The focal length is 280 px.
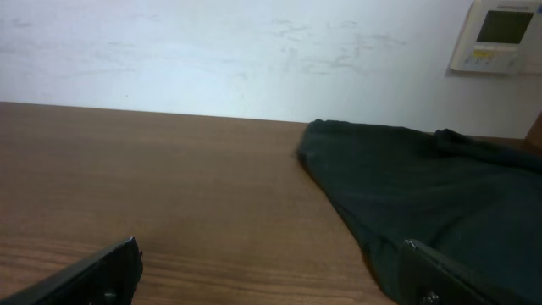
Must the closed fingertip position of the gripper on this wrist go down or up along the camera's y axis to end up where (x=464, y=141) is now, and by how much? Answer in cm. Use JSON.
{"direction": "up", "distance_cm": 5.3}

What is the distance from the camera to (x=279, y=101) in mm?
617

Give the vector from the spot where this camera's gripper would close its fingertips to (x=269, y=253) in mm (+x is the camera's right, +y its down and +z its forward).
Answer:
(2, 79, 212)

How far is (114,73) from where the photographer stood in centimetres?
59.5

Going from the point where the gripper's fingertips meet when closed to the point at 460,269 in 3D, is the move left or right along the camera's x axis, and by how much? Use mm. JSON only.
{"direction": "right", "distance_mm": 49}

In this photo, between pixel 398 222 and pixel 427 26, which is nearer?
pixel 398 222

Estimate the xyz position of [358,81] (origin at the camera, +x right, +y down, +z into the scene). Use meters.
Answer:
(0.194, -0.150, 0.591)

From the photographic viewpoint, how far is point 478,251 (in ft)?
0.940

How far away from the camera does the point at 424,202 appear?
1.212 ft

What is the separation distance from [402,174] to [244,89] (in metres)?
0.360

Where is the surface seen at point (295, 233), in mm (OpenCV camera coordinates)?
(34, 100, 335)

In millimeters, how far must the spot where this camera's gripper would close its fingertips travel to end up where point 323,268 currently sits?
226

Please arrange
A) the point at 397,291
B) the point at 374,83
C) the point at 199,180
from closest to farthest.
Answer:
1. the point at 397,291
2. the point at 199,180
3. the point at 374,83

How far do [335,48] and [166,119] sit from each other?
0.393 m

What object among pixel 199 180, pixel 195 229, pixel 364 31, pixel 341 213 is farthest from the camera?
pixel 364 31

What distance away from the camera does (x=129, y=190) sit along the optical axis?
0.391m

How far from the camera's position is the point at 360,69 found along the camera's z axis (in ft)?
1.896

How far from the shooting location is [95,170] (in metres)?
0.429

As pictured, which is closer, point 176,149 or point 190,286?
point 190,286

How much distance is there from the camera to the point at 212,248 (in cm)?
31.0

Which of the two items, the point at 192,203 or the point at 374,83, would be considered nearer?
the point at 192,203

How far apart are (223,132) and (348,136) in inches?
10.17

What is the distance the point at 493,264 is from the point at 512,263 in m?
0.018

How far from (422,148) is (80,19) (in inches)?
28.48

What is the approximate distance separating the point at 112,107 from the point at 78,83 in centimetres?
8.3

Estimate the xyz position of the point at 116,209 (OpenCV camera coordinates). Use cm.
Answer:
(-19.8, 7.6, 35.5)

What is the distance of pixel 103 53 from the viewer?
0.575 m
